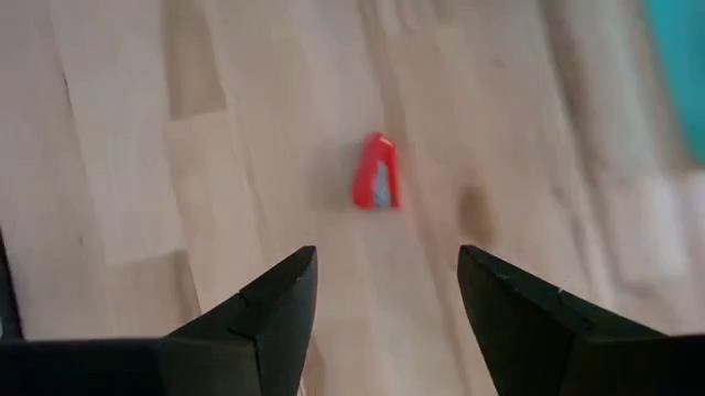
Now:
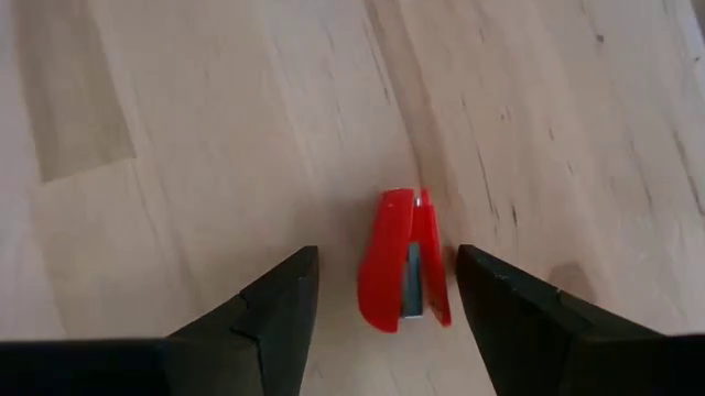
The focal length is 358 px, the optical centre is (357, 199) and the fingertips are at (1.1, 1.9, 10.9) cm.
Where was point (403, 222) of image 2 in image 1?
[378, 158]
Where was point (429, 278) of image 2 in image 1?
[390, 183]
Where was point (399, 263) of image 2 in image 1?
[375, 180]
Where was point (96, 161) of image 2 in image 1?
[206, 108]
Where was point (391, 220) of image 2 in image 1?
[371, 157]
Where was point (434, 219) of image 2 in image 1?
[395, 153]
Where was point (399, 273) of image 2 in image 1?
[375, 185]
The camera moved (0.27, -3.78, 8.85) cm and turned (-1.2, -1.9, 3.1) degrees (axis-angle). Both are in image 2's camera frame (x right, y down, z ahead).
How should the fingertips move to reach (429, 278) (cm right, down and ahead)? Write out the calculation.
Same point in image 1: (390, 183)
Lens distortion: small
Without the rotation = (390, 183) rotated by (1.2, 1.9, -3.1) degrees = (401, 173)
Disparity in y = 173 - 278 = -105 px
Pixels from centre = 173 - 199 = -26 px
Depth = (focal length × move down - pixels from centre × move ahead) / disparity = (358 × (-3.78) - (-26) × 8.85) / (-105) = (-1353.24 - (-230.1)) / (-105) = -1123.14 / (-105) = 10.7 cm
Right of the camera = (x - centre x) × depth / focal length = (429 - 357) × 10.7 / 358 = 2.2 cm
Down from the camera = (y - centre y) × depth / focal length = (278 - 199) × 10.7 / 358 = 2.4 cm
From the fingertips = (right, down, depth) - fingertips = (2.2, 2.4, 10.7) - (1.1, 1.9, 10.9) = (1.1, 0.5, -0.2) cm
Between the fingers? yes
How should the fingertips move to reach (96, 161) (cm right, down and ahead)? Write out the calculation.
Same point in image 1: (206, 108)
Lens distortion: small
Without the rotation = (206, 108) rotated by (1.2, 1.9, -3.1) degrees = (214, 109)
Disparity in x = 214 - 96 = 118 px
Pixels from centre = 214 - 357 = -143 px
Depth = (focal length × move right - pixels from centre × move ahead) / disparity = (358 × 0.27 - (-143) × 8.85) / 118 = (96.66 - (-1265.55)) / 118 = 1362.21 / 118 = 11.5 cm
Right of the camera = (x - centre x) × depth / focal length = (96 - 357) × 11.5 / 358 = -8.4 cm
Down from the camera = (y - centre y) × depth / focal length = (161 - 199) × 11.5 / 358 = -1.2 cm
From the fingertips = (right, down, depth) - fingertips = (-8.4, -1.2, 11.5) - (1.1, 1.9, 10.9) = (-9.5, -3.1, 0.6) cm
Between the fingers? no
